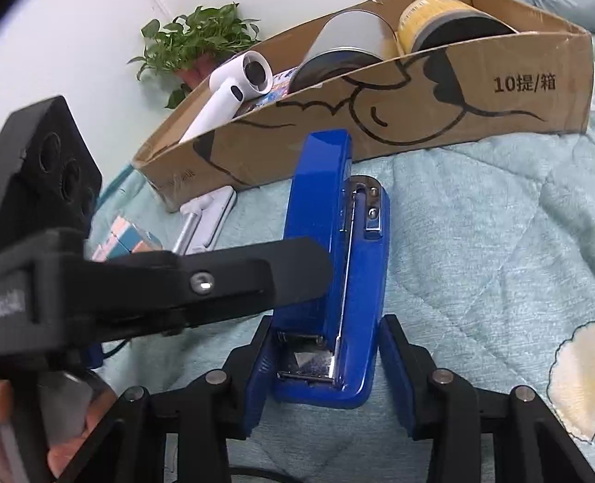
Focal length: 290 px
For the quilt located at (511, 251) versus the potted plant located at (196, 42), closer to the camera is the quilt.
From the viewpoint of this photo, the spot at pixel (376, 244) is 12.6 cm away.
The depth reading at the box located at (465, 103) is 14.0 cm.
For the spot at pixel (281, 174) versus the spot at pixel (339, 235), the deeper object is the spot at pixel (281, 174).
